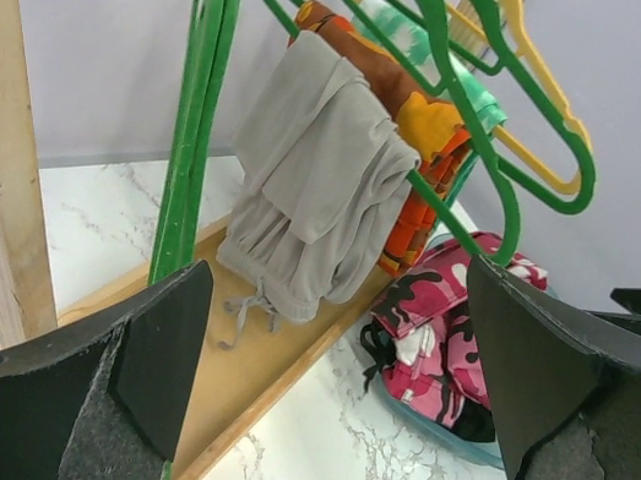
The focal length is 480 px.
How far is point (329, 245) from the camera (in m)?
0.478
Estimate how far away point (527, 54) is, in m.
0.462
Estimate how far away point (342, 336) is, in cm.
70.1
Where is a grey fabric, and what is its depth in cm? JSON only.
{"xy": [326, 159], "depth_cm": 43.0}
